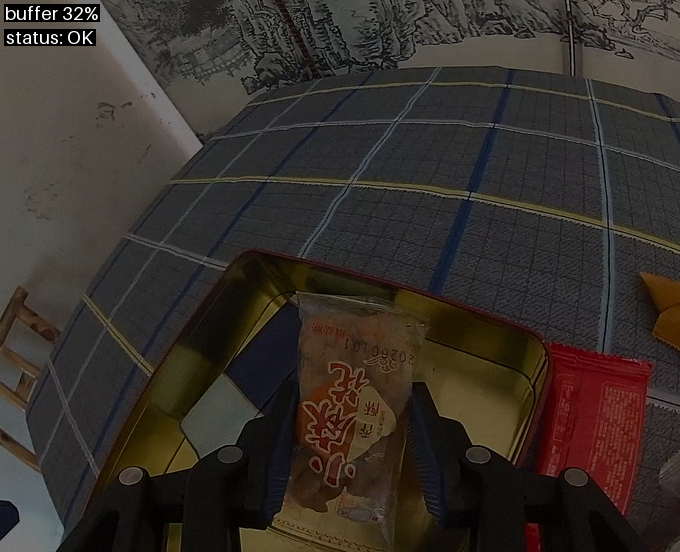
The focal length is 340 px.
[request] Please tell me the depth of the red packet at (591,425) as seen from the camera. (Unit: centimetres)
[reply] 10.6 cm
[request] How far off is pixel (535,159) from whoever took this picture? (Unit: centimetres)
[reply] 23.1 cm
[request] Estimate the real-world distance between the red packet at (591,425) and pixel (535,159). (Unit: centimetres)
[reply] 21.1 cm
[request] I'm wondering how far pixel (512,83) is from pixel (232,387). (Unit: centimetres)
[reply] 42.4 cm
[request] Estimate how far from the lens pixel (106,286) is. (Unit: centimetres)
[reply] 36.3 cm
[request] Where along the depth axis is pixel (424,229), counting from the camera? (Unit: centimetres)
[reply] 22.6 cm
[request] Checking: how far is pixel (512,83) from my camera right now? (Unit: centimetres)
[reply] 32.0 cm
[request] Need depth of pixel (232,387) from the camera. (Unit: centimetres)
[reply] 17.9 cm
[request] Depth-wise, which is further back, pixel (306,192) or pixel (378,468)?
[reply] Pixel (306,192)
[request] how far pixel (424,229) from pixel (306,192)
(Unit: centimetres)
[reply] 12.4 cm
